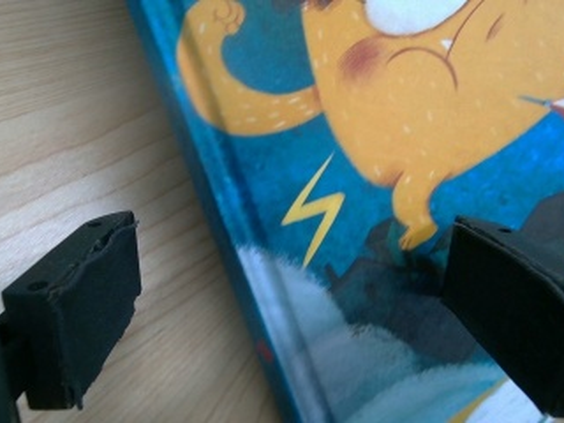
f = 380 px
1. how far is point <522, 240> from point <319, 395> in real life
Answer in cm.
Close to 6.1 centimetres.
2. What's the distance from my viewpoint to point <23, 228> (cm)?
Roughly 10.5 centimetres.
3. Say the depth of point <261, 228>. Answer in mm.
98 millimetres.
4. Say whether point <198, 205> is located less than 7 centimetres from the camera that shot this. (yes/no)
No
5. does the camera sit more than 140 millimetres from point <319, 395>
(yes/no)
No
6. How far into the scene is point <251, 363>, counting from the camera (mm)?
It's 115 millimetres away.
